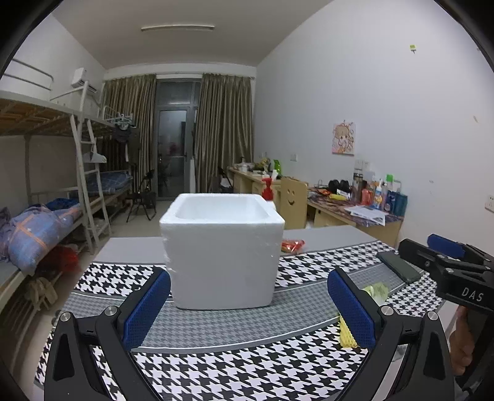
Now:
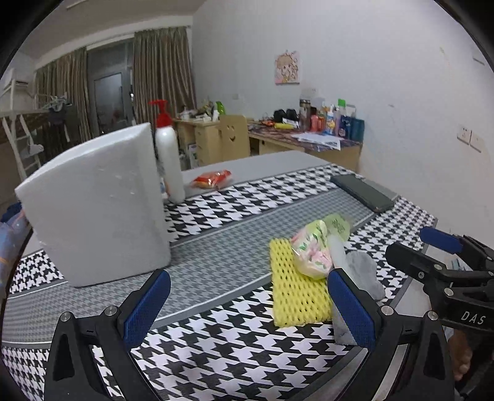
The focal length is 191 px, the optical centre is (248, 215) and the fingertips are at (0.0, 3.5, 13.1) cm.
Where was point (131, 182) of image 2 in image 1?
[273, 248]
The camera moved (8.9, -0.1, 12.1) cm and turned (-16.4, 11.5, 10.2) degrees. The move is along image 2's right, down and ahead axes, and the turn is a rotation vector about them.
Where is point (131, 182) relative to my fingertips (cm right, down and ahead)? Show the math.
In image 1: (273, 248)
Lens distortion: too large to triangulate
Estimated depth ≈ 14.5 cm
Right of the camera ≈ -10.4 cm
Down from the camera ≈ -2.9 cm
Offset = (right, down, depth) - fingertips = (-10.4, -2.9, 14.5) - (0.0, 3.5, 13.1) = (-10.4, -6.4, 1.4) cm
Would closing now pinch that exact spot? no
